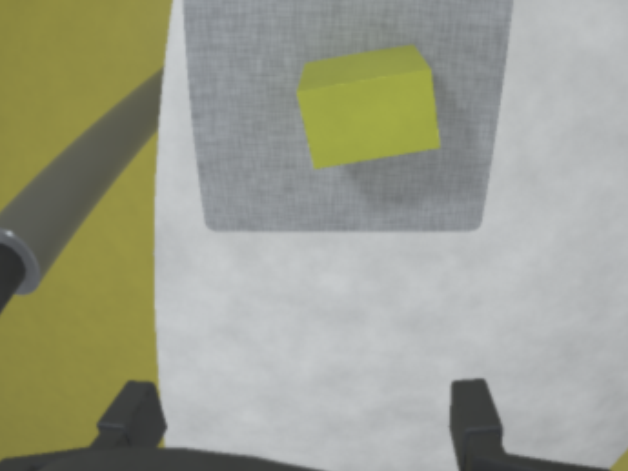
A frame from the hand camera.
Please tell me the depth of the box at (368,106) as seen from the camera. Report lengths in centimetres. Leave out the unit.
Answer:
32.1
Say the depth of point (177,177). Report lengths in centimetres. Leave out the unit.
Answer:
45.2
Which is farther away in this picture, point (594,260) or point (102,62)?
Answer:
point (102,62)
Looking at this photo, what's the depth of point (348,17) (centimetres)? Leave out the unit.
Answer:
37.0
